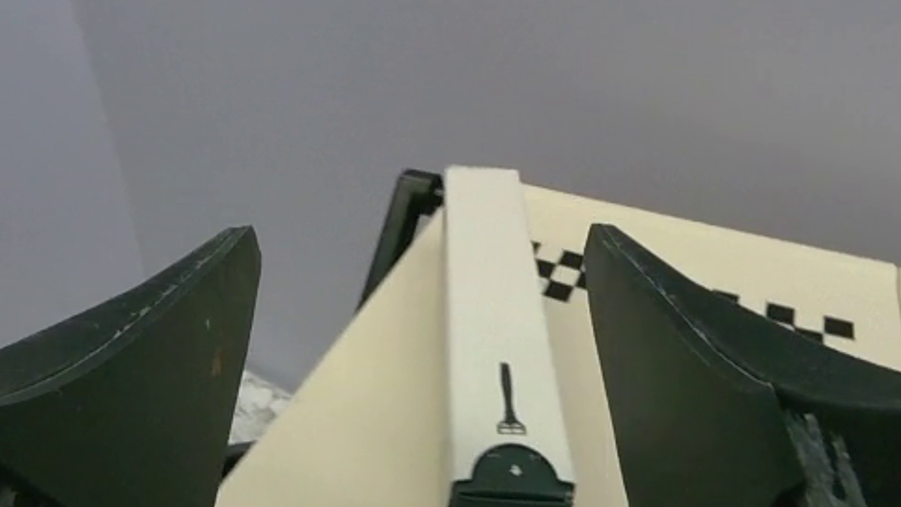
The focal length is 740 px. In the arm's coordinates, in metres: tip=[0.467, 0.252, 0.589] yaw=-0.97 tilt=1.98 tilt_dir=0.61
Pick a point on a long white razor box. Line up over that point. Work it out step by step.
Long white razor box: at (512, 479)
Where the gripper would land: below the image
Offset right in the image ~ 0.025 m
Offset up in the image ~ 0.007 m
Image right, in the arm's axes = (cos(yaw), sin(yaw)) = (cos(-0.97), sin(-0.97)) = (0.565, -0.825)
Image up, in the arm's axes = (-sin(yaw), cos(yaw)) = (0.825, 0.565)
Move = offset right * image right + offset up * image up = 0.025 * (0.565, -0.825) + 0.007 * (0.825, 0.565) = (0.020, -0.017) m
New position = tip + move = (0.467, 0.252) + (0.020, -0.017) = (0.487, 0.235) m
Distance to move = sqrt(0.020**2 + (-0.017)**2) = 0.026 m
Lined up before the move (within 0.02 m)? 0.026 >= 0.02, so no
